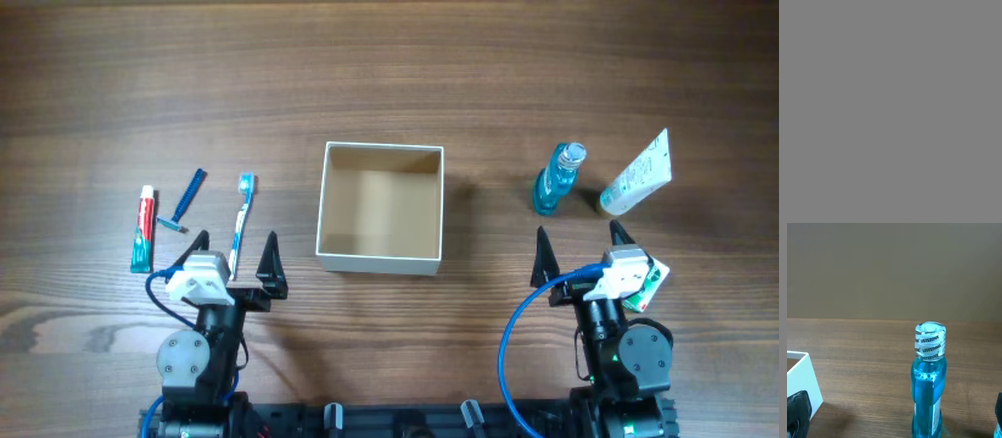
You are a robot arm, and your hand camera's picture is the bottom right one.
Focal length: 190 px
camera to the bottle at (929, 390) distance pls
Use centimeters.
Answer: roughly 19.3 cm
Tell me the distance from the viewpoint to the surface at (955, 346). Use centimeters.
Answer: roughly 47.9 cm
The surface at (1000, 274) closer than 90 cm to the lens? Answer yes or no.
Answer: yes
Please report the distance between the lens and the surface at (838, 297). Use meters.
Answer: roughly 0.630 m
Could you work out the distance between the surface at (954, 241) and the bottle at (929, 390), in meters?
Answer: roughly 0.437 m
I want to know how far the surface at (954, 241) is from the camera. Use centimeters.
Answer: roughly 49.4 cm
